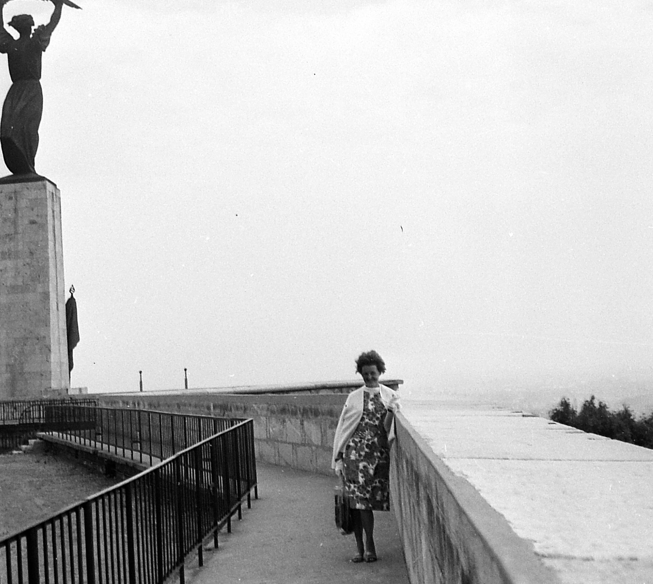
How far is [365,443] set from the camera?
6.34 metres

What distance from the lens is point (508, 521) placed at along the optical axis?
2508 mm

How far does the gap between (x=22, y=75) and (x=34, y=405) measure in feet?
44.1

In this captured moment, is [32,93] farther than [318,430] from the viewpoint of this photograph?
Yes

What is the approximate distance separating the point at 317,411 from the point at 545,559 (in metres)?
9.59

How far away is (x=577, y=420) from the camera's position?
2431 cm

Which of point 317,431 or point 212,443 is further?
point 317,431

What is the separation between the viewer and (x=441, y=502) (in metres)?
3.27

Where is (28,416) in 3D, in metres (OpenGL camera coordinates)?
(-9.11, -3.82, -25.61)

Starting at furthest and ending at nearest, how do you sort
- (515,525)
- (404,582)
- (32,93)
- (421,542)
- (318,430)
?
1. (32,93)
2. (318,430)
3. (404,582)
4. (421,542)
5. (515,525)

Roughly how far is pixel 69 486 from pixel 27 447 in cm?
710

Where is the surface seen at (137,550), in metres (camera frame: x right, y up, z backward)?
(-1.18, -1.61, -5.19)

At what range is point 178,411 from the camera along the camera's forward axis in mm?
18261

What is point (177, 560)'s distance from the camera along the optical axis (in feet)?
20.0

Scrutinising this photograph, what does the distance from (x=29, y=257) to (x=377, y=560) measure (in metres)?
26.7

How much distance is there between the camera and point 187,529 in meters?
6.55

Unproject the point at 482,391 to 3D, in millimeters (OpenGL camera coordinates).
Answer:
(2630, -1679, -13983)

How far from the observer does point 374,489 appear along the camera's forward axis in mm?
6324

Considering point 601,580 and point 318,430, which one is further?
point 318,430

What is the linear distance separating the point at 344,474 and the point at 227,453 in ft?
7.50

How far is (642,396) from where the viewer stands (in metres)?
40.2

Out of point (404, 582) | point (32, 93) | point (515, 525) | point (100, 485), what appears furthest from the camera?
point (32, 93)

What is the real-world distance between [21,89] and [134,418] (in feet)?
69.6
